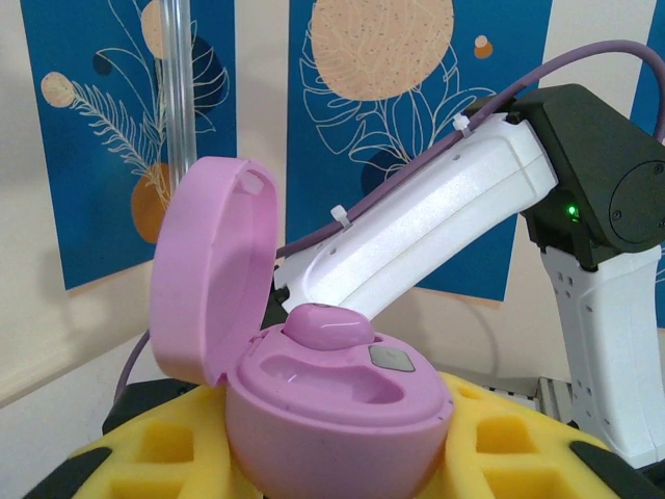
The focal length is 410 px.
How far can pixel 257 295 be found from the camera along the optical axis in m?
0.10

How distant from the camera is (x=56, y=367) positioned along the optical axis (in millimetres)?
658

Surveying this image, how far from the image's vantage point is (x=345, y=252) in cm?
24.3

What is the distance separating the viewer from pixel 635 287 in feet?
0.91

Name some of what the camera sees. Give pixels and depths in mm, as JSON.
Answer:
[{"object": "lilac charging case", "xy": [333, 416], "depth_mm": 55}]

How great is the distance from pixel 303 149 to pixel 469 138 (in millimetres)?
543

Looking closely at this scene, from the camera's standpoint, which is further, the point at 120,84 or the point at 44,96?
the point at 120,84

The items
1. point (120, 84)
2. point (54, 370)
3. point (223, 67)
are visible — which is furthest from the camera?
point (223, 67)

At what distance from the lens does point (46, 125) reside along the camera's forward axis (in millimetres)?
596

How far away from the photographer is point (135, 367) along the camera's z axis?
0.68 meters

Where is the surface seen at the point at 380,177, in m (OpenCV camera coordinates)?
(0.084, -0.126, 0.721)

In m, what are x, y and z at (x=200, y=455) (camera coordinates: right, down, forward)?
(-0.019, 0.030, 0.059)

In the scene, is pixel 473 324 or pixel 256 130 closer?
pixel 473 324

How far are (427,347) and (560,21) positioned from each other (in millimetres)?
561

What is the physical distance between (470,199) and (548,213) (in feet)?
0.26

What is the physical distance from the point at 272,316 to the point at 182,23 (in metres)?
0.76

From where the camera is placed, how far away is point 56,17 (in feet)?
1.94

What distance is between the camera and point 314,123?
743mm
